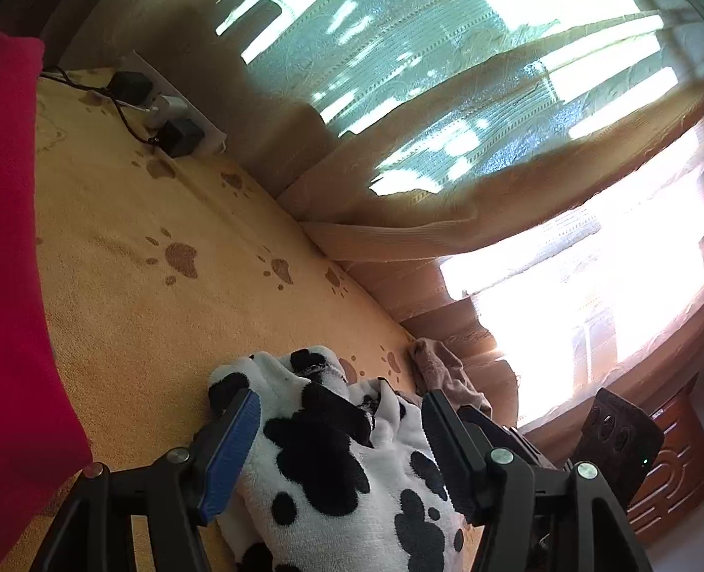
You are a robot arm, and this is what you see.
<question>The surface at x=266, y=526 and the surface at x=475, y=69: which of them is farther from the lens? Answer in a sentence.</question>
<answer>I think the surface at x=475, y=69.</answer>
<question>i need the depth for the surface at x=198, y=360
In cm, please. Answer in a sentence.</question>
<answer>I'd say 21.8 cm.</answer>
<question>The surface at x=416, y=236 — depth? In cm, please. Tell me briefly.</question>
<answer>About 45.7 cm from the camera.</answer>
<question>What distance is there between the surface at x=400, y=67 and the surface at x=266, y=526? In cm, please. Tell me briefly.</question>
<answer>approx 56.5 cm</answer>
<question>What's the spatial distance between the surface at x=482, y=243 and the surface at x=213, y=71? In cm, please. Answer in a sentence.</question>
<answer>It's about 50.9 cm.</answer>
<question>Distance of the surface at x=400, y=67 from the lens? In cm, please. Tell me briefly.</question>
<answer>Approximately 40.2 cm.</answer>
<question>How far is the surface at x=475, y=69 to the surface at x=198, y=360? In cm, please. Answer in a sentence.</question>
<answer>I get 50.0 cm.</answer>
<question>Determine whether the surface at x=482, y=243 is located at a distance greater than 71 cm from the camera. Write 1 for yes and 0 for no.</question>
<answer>0</answer>
